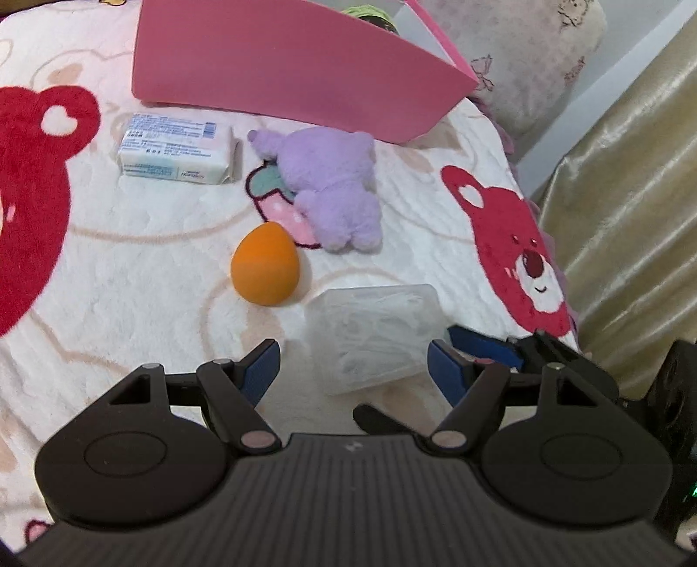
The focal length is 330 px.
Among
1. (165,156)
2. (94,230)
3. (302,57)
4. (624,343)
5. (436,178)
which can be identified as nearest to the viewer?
(94,230)

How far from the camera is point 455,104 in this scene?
10.77 inches

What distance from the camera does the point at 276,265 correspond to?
0.569ft

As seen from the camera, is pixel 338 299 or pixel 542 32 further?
pixel 542 32

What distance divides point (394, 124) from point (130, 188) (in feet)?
0.780

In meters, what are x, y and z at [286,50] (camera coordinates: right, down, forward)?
(-0.046, -0.155, 0.188)

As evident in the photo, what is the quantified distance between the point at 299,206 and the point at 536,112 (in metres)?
0.585

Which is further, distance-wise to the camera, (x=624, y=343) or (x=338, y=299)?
(x=624, y=343)

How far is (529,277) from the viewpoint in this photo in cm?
35.4

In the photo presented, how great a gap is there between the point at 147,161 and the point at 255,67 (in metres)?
0.102

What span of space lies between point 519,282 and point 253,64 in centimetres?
33.7

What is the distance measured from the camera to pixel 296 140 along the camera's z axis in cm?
21.6

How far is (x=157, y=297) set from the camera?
6.15 inches

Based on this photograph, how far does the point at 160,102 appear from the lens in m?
0.197

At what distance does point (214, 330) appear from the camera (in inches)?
6.56

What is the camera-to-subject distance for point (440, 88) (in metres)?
0.252

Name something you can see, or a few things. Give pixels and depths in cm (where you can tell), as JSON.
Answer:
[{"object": "orange sponge egg", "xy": [263, 264], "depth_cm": 17.0}, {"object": "golden curtain", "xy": [631, 209]}, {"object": "clear plastic case", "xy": [376, 336]}, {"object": "purple plush", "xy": [333, 189], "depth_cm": 21.2}, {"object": "white wrapped bar", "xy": [178, 150], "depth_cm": 17.9}]

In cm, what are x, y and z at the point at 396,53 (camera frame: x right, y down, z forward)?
(3.4, -16.7, 20.8)
